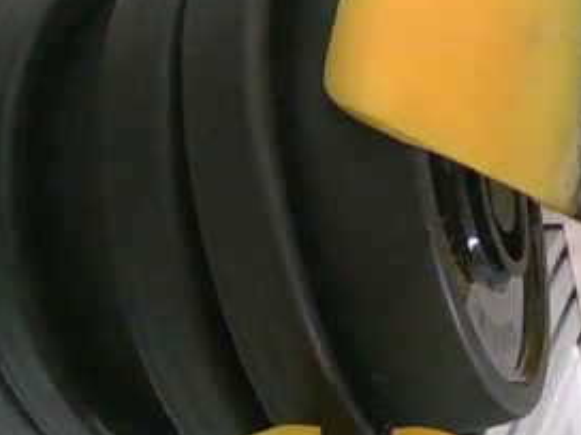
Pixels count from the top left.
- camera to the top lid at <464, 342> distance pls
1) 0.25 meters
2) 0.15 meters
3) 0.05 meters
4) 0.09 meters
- 4
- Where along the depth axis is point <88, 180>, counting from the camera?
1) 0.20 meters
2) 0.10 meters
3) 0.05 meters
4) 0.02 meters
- 2
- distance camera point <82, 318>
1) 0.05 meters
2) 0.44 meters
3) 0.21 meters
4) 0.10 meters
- 4
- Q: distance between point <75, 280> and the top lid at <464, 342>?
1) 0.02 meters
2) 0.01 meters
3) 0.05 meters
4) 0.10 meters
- 3
